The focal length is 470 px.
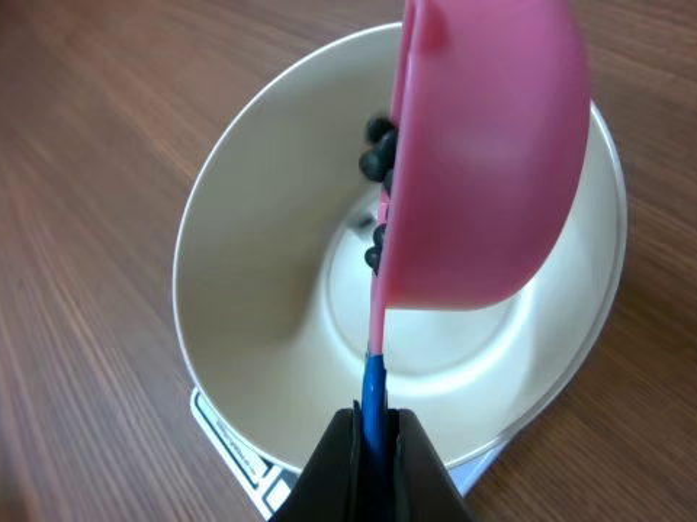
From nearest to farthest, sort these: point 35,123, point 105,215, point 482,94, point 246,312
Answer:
1. point 482,94
2. point 246,312
3. point 105,215
4. point 35,123

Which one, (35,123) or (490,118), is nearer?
(490,118)

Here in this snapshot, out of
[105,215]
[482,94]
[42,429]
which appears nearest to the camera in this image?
[482,94]

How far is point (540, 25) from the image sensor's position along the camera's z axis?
8.1 cm

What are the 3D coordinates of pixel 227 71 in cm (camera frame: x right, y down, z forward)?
(-9.8, -15.5, 39.0)

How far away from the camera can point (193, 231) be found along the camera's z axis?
206 millimetres

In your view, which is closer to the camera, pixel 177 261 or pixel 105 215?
pixel 177 261

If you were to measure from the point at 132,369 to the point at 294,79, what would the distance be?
0.24m

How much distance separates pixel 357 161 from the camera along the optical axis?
24.0 centimetres

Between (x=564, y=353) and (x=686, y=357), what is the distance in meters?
0.10

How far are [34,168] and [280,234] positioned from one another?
377 mm

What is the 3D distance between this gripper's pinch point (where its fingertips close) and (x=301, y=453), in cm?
7.2

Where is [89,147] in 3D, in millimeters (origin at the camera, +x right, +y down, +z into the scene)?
(-239, -106, 449)

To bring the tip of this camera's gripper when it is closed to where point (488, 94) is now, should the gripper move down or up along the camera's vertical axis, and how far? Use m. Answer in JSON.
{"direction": "up", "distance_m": 0.064}

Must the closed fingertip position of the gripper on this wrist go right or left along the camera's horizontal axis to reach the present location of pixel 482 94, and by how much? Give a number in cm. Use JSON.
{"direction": "right", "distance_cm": 1.8}

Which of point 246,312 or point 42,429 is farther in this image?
point 42,429

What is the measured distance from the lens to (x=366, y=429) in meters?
0.08

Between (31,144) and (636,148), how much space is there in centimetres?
54.7

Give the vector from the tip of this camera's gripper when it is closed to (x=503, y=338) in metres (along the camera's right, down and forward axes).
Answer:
(0.063, 0.000, 0.111)

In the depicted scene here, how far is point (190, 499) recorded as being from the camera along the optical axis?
287 mm

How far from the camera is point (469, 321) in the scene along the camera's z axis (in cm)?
21.6

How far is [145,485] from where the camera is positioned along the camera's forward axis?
306 millimetres

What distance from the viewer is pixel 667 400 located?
0.19 m

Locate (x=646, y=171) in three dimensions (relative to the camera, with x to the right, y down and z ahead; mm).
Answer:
(146, -44, 221)

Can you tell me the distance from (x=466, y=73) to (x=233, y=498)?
0.890 feet

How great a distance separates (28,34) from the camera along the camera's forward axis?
57.9 cm

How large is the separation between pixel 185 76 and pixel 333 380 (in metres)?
0.32
